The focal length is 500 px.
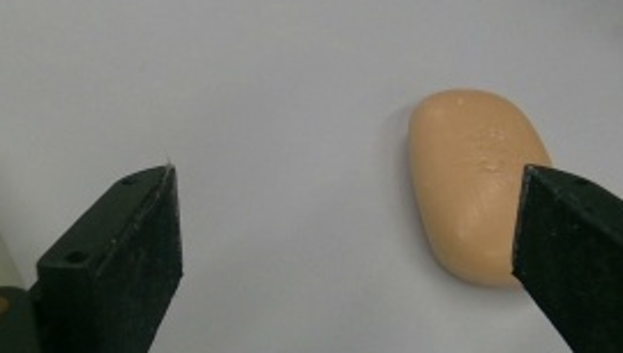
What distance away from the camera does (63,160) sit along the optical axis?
0.216 meters

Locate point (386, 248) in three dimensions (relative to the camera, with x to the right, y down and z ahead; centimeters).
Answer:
(3.0, 2.8, 20.1)

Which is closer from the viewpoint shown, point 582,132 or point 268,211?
point 268,211

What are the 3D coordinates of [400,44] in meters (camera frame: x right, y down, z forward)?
(0.048, -0.071, 0.271)

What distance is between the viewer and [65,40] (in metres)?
0.259

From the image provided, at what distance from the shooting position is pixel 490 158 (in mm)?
199

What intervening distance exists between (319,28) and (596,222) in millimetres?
219

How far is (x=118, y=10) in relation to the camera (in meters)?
0.275

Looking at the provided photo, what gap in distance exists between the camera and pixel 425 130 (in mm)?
212

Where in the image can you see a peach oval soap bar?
(478, 183)

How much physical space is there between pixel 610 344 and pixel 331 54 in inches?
8.31

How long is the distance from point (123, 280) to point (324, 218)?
13.9 cm

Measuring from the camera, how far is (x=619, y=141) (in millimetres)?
241

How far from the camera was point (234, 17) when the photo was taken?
277 mm

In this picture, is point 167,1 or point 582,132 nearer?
point 582,132

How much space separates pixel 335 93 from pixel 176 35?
0.305ft

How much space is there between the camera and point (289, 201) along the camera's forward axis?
0.694 ft

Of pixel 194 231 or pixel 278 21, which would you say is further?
pixel 278 21
